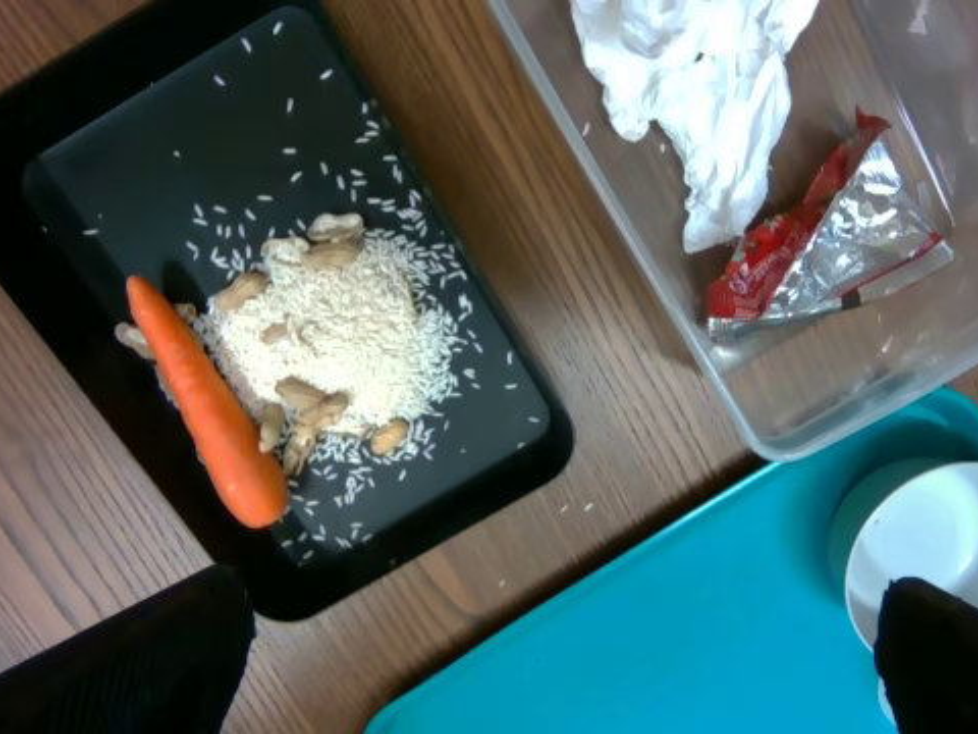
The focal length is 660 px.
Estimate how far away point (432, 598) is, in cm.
37.6
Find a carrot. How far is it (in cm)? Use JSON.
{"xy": [245, 469], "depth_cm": 32.4}
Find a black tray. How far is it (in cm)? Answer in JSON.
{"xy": [145, 131], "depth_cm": 31.5}
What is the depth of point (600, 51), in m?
0.303
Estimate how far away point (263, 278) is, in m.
0.327
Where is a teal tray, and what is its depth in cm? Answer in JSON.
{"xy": [697, 641], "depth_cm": 39.0}
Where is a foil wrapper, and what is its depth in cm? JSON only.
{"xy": [852, 245], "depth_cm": 31.4}
